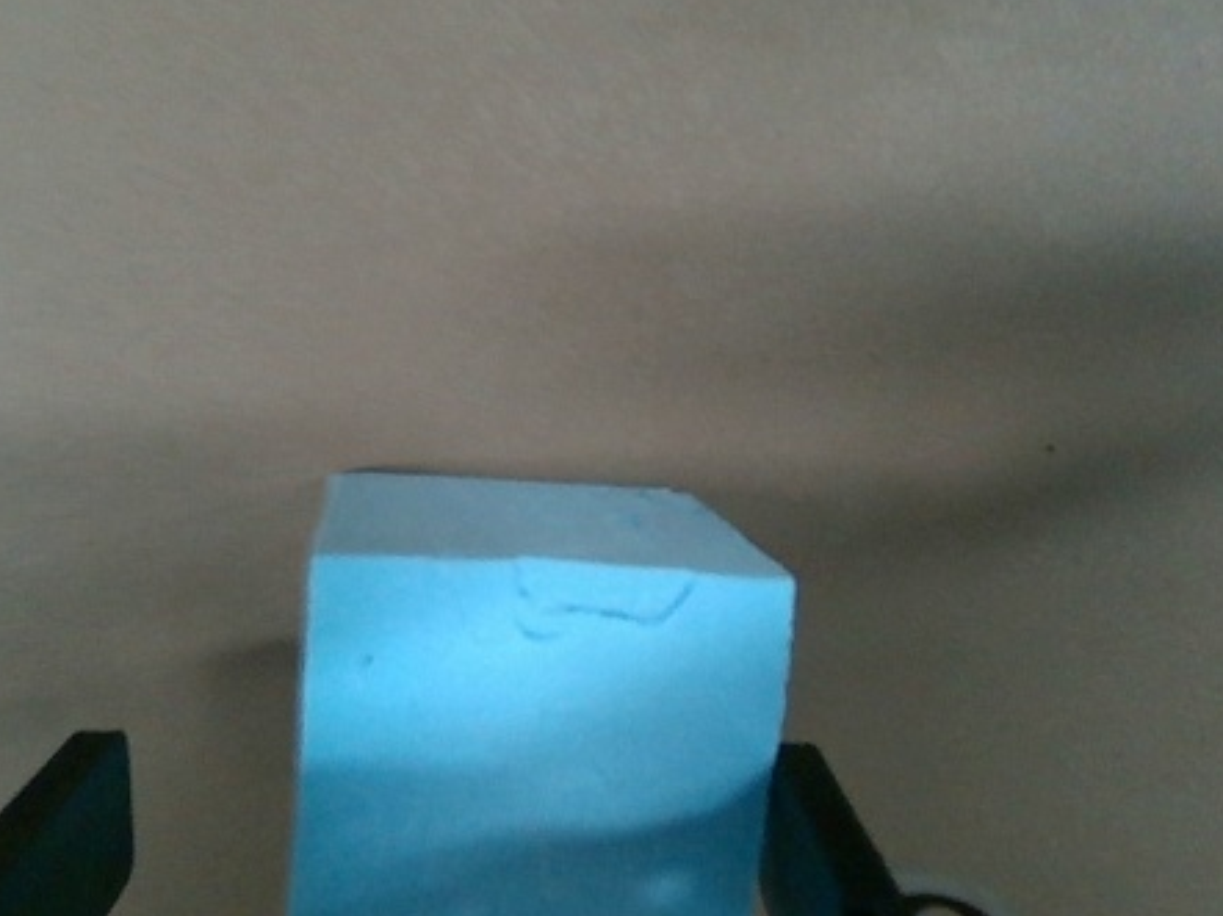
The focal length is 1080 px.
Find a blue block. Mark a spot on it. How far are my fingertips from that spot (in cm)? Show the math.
Where the fingertips would meet: at (447, 804), depth ~ 16.4 cm
Blue block: at (546, 665), depth ~ 13.5 cm
Ahead = object depth - fingertip depth = 13.5 - 16.4 = -2.9 cm
Right of the fingertips ~ 1.4 cm
Down from the fingertips ~ -2.9 cm
Straight-line distance = sqrt(ahead**2 + right**2 + down**2) = sqrt((-2.9)**2 + 1.4**2 + (-2.9)**2) = 4.3 cm
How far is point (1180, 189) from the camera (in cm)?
19.6
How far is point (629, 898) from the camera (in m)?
0.139
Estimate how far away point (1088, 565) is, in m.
0.201
